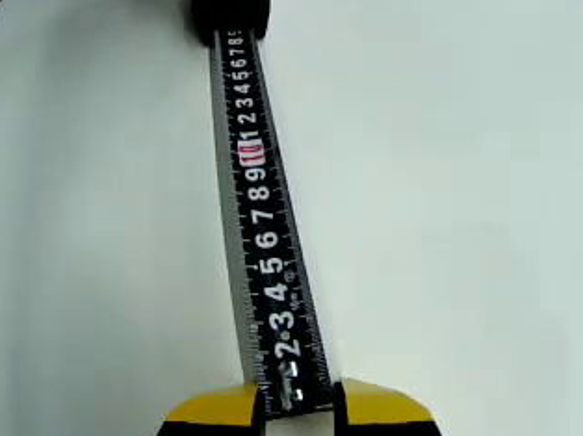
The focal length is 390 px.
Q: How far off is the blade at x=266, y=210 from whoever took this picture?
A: approximately 0.148 m
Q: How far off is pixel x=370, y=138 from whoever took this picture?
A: approximately 0.184 m
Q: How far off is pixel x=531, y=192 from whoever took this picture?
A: approximately 0.175 m
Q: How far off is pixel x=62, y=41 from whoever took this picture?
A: approximately 0.218 m
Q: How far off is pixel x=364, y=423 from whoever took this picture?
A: approximately 0.087 m
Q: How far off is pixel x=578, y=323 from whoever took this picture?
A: approximately 0.142 m
